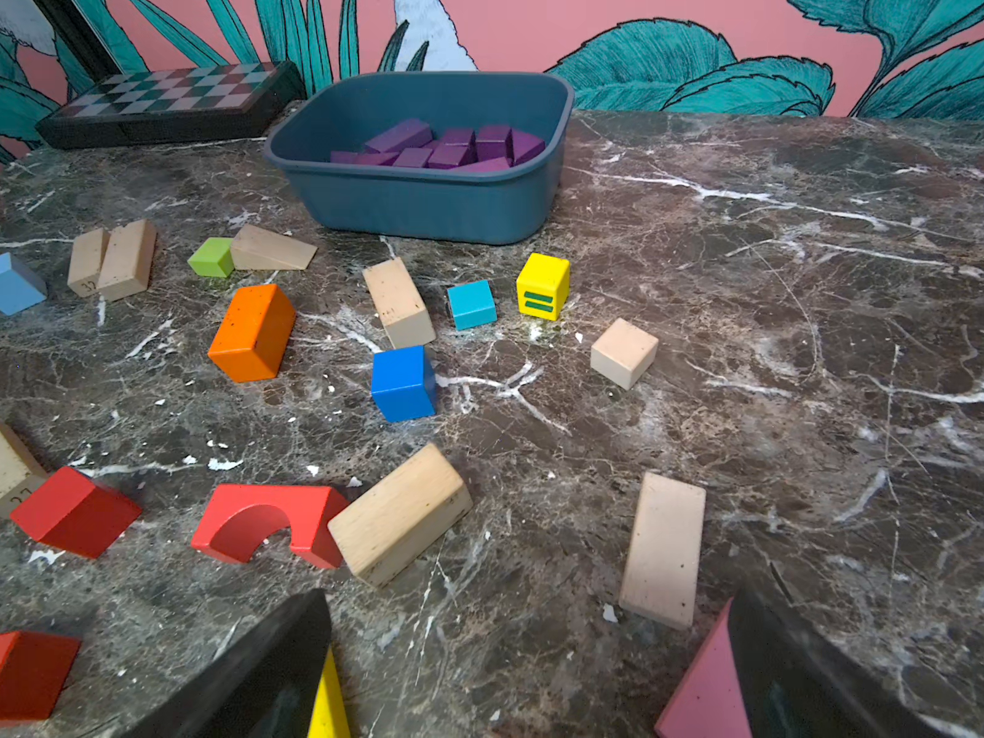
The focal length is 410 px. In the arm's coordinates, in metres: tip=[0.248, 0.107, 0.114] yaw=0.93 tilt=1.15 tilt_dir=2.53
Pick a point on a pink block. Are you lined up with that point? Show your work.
Pink block: pixel (705, 708)
Going straight down, the gripper lands at: (538, 675)
Gap right in the picture ≈ 0.063 m
Gap up in the picture ≈ -0.011 m
Picture right, in the arm's axes = (cos(yaw), sin(yaw)) = (cos(0.93), sin(0.93)) = (0.598, 0.802)
Picture up, in the arm's axes = (-sin(yaw), cos(yaw)) = (-0.802, 0.598)
Move = gap right × picture right + gap up × picture up = 0.063 × (0.598, 0.802) + (-0.011) × (-0.802, 0.598) = (0.046, 0.044) m
Target = tip + move = (0.248, 0.107) + (0.046, 0.044) = (0.294, 0.151) m
Length of the move = √(0.046² + 0.044²) = 0.064 m
Lined up (within 0.02 m)? 0.064 ≥ 0.02, so no
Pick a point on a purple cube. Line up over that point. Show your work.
Purple cube: pixel (410, 134)
Going straight down, the gripper lands at: (538, 675)
Gap right in the picture ≈ -0.118 m
Gap up in the picture ≈ 0.406 m
Picture right, in the arm's axes = (cos(yaw), sin(yaw)) = (cos(0.93), sin(0.93)) = (0.598, 0.802)
Picture up, in the arm's axes = (-sin(yaw), cos(yaw)) = (-0.802, 0.598)
Move = gap right × picture right + gap up × picture up = -0.118 × (0.598, 0.802) + 0.406 × (-0.802, 0.598) = (-0.396, 0.148) m
Target = tip + move = (0.248, 0.107) + (-0.396, 0.148) = (-0.148, 0.255) m
Length of the move = √((-0.396)² + 0.148²) = 0.423 m
Already lined up (within 0.02 m)? 0.423 ≥ 0.02, so no
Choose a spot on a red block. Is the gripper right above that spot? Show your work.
Red block: pixel (250, 511)
Going straight down, the gripper lands at: (538, 675)
Gap right in the picture ≈ -0.139 m
Gap up in the picture ≈ 0.059 m
Picture right, in the arm's axes = (cos(yaw), sin(yaw)) = (cos(0.93), sin(0.93)) = (0.598, 0.802)
Picture up, in the arm's axes = (-sin(yaw), cos(yaw)) = (-0.802, 0.598)
Move = gap right × picture right + gap up × picture up = -0.139 × (0.598, 0.802) + 0.059 × (-0.802, 0.598) = (-0.130, -0.076) m
Target = tip + move = (0.248, 0.107) + (-0.130, -0.076) = (0.118, 0.031) m
Length of the move = √((-0.130)² + (-0.076)²) = 0.151 m
Lined up (within 0.02 m)? 0.151 ≥ 0.02, so no
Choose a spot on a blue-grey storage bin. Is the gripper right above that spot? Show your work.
Blue-grey storage bin: pixel (422, 203)
Going straight down, the gripper lands at: (538, 675)
Gap right in the picture ≈ -0.084 m
Gap up in the picture ≈ 0.278 m
Picture right, in the arm's axes = (cos(yaw), sin(yaw)) = (cos(0.93), sin(0.93)) = (0.598, 0.802)
Picture up, in the arm's axes = (-sin(yaw), cos(yaw)) = (-0.802, 0.598)
Move = gap right × picture right + gap up × picture up = -0.084 × (0.598, 0.802) + 0.278 × (-0.802, 0.598) = (-0.273, 0.099) m
Target = tip + move = (0.248, 0.107) + (-0.273, 0.099) = (-0.025, 0.206) m
Length of the move = √((-0.273)² + 0.099²) = 0.290 m
Lined up (within 0.02 m)? 0.290 ≥ 0.02, so no
